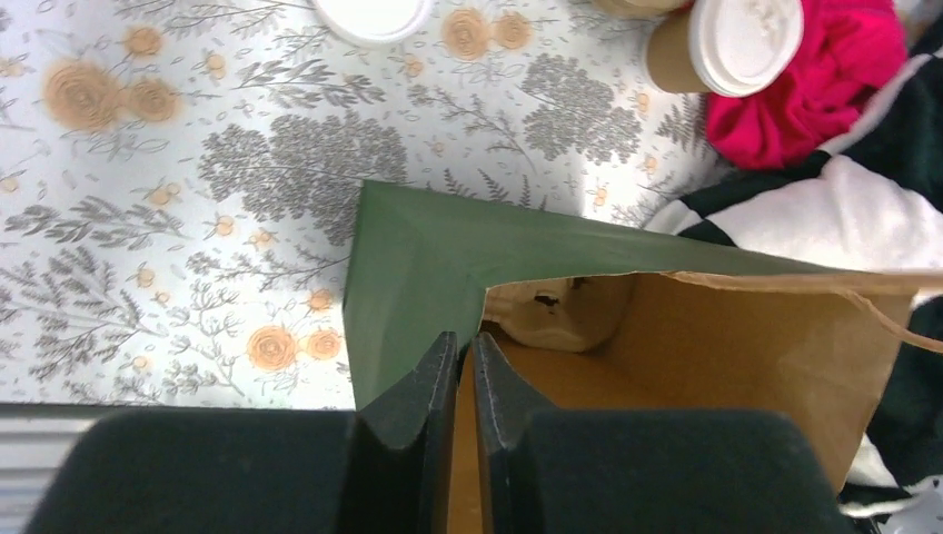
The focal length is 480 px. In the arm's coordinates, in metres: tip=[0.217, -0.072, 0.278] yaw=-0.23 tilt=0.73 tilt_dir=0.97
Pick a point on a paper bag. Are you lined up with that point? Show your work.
Paper bag: at (761, 336)
Spot straight below the gripper: (466, 332)
Offset right in the picture ≈ 0.206 m
Offset up in the picture ≈ -0.045 m
Picture right, in the arm's axes = (cos(yaw), sin(yaw)) = (cos(-0.23), sin(-0.23)) = (0.974, -0.228)
Picture up, in the arm's axes = (-sin(yaw), cos(yaw)) = (0.228, 0.974)
Move = offset right * picture right + offset up * picture up = 0.206 * (0.974, -0.228) + (-0.045) * (0.228, 0.974) = (0.190, -0.091) m
Goal = tip + move = (0.217, -0.072) + (0.190, -0.091) = (0.407, -0.163) m
Length of the move = sqrt(0.190^2 + (-0.091)^2) = 0.211 m
Lined up (within 0.02 m)? 0.211 >= 0.02, so no
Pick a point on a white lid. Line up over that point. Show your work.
White lid: at (744, 38)
Spot straight below the gripper: (466, 332)
Offset right in the picture ≈ 0.271 m
Offset up in the picture ≈ 0.151 m
Picture right, in the arm's axes = (cos(yaw), sin(yaw)) = (cos(-0.23), sin(-0.23)) = (0.974, -0.228)
Picture up, in the arm's axes = (-sin(yaw), cos(yaw)) = (0.228, 0.974)
Move = offset right * picture right + offset up * picture up = 0.271 * (0.974, -0.228) + 0.151 * (0.228, 0.974) = (0.298, 0.085) m
Goal = tip + move = (0.217, -0.072) + (0.298, 0.085) = (0.515, 0.013) m
Length of the move = sqrt(0.298^2 + 0.085^2) = 0.310 m
Lined up to begin with (within 0.02 m)? 0.310 >= 0.02, so no
